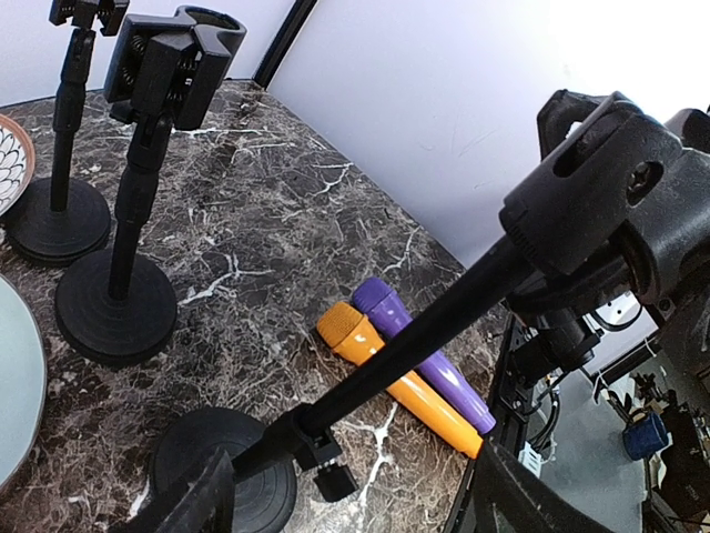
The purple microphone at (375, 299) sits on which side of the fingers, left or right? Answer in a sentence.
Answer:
In the photo, the purple microphone at (375, 299) is found to the right of the gripper.
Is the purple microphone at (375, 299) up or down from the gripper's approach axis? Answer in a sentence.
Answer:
To aim directly at the purple microphone at (375, 299), the end effector must shift, in its own frame, down.
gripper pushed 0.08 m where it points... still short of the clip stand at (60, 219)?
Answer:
Yep.
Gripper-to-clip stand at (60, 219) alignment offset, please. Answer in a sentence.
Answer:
For a straight-on approach to the clip stand at (60, 219), shift the end effector 0.262 m to the left and 0.015 m up.
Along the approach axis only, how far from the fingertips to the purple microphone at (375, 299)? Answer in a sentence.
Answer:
In the gripper's forward direction, the gap from the tips to the purple microphone at (375, 299) measures 0.302 m.
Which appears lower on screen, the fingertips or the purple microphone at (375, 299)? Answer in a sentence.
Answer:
In the picture, the fingertips appear lower than the purple microphone at (375, 299).
